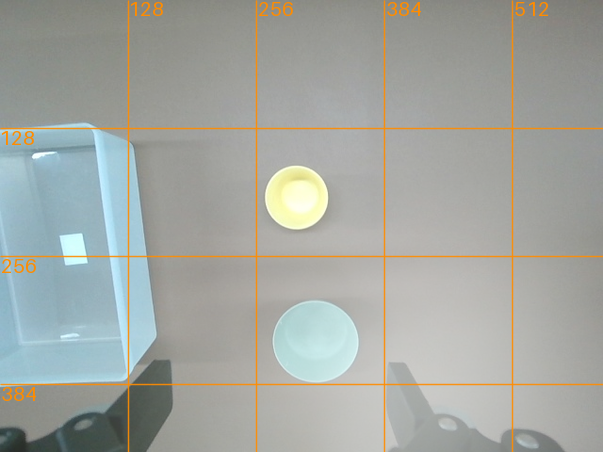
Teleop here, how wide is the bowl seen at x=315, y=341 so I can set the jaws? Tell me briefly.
Somewhere near 123 mm.
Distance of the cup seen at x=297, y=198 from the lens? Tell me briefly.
It's about 514 mm away.
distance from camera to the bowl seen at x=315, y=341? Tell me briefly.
That's 548 mm.
